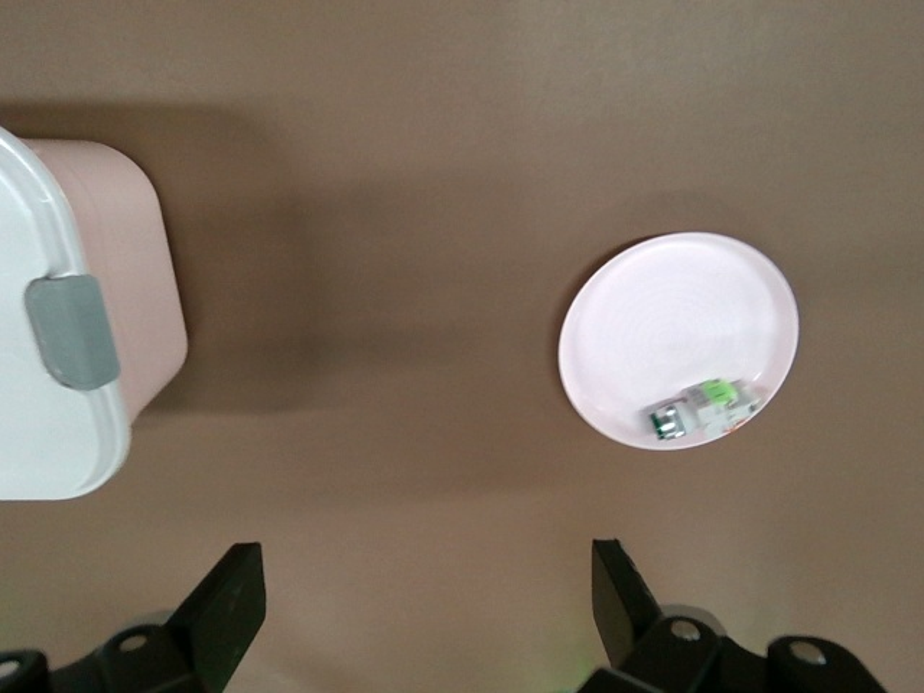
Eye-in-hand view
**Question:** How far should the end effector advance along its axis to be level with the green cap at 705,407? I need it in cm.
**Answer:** 27.3 centimeters

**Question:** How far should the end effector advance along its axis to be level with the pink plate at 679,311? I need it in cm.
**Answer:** 28.5 centimeters

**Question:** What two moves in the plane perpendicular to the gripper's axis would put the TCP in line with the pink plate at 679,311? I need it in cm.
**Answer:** 18.3 centimeters right, 5.7 centimeters up

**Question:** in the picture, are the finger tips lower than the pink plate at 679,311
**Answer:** yes

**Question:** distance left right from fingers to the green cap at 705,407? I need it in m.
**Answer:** 0.203 meters right

